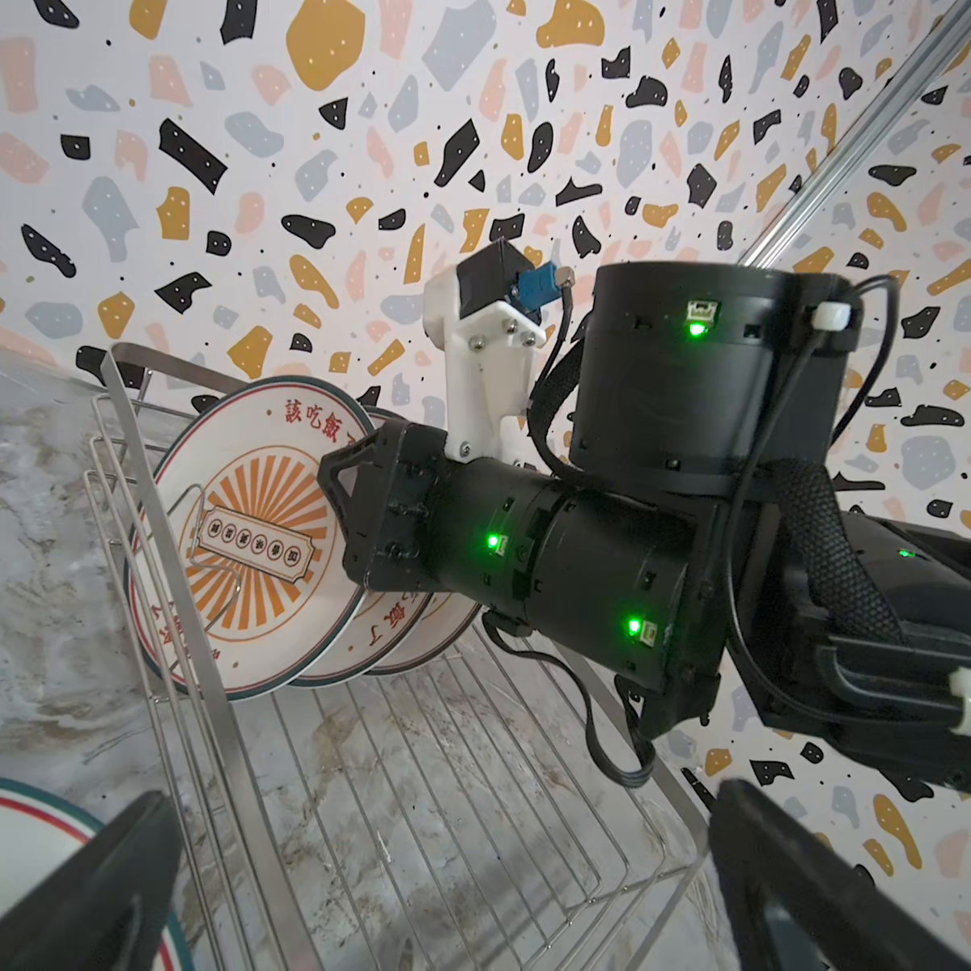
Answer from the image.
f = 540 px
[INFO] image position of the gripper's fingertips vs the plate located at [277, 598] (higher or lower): lower
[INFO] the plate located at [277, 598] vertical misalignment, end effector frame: 3.5 inches down
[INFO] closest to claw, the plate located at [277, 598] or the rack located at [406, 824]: plate
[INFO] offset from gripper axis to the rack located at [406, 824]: 0.8 inches left, then 9.6 inches down
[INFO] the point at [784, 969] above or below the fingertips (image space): below
